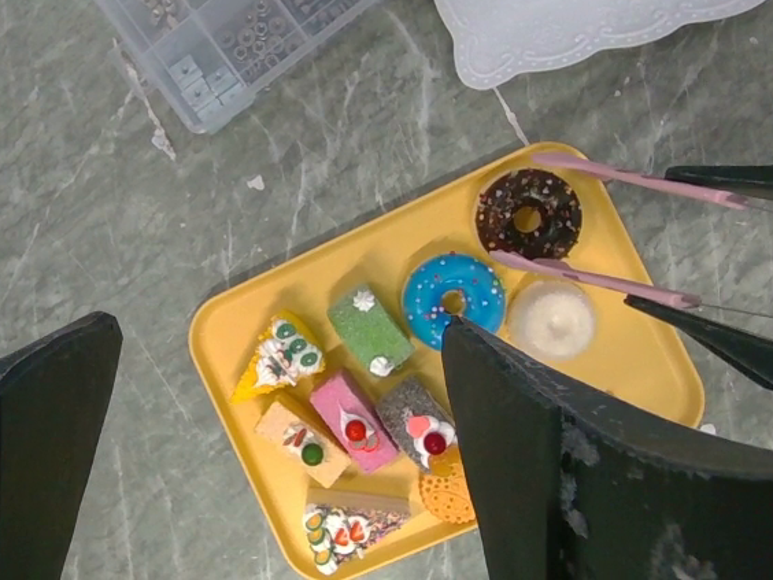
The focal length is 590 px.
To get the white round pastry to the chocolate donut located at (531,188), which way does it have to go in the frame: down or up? up
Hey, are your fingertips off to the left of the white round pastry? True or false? True
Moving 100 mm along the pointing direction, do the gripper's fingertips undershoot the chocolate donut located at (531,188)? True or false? True
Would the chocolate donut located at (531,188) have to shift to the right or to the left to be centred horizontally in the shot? left
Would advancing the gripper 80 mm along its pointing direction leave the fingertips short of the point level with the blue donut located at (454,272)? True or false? True
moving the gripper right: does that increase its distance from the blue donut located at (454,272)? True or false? False
